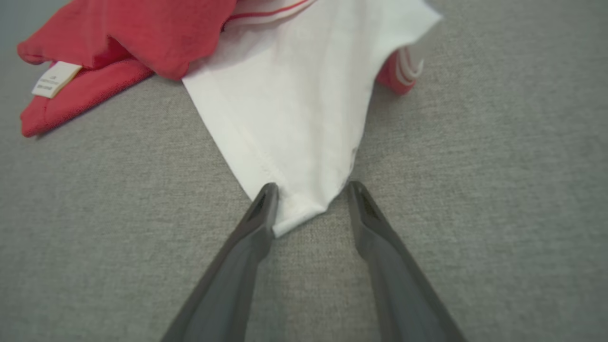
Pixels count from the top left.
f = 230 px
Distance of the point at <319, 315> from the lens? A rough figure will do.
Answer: approximately 8 centimetres
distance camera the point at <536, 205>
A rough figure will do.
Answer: approximately 8 centimetres
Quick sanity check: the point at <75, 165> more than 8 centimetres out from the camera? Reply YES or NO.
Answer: YES
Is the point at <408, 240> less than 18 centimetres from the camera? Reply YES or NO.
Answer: YES
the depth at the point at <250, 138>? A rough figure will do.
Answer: approximately 12 centimetres
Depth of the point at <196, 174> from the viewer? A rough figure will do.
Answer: approximately 11 centimetres
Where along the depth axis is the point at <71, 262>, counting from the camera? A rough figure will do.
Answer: approximately 10 centimetres
